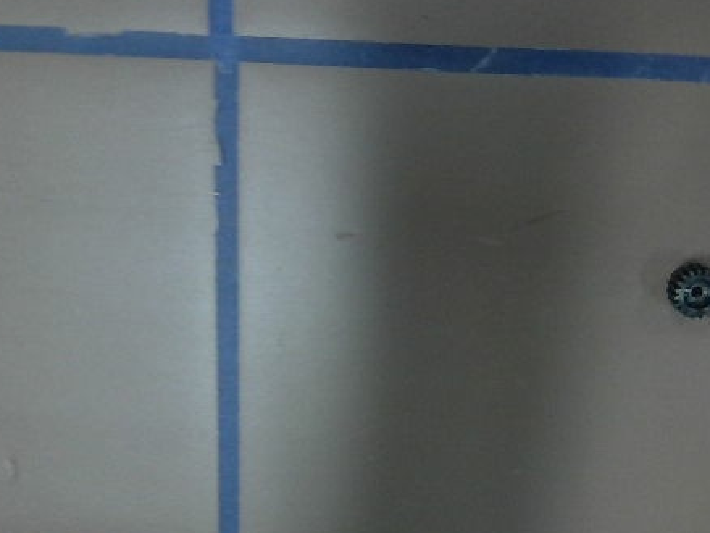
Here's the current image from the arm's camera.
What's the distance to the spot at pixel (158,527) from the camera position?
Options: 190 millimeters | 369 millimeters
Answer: 369 millimeters
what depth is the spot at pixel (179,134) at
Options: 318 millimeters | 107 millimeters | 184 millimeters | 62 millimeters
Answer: 318 millimeters
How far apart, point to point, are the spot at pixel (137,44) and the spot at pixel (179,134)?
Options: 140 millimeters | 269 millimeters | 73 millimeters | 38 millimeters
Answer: 38 millimeters
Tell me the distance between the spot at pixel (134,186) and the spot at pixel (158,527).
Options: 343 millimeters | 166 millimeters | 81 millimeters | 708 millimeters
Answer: 166 millimeters
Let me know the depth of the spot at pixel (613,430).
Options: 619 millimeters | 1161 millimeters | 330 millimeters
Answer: 330 millimeters
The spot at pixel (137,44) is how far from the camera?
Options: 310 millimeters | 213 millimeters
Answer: 310 millimeters
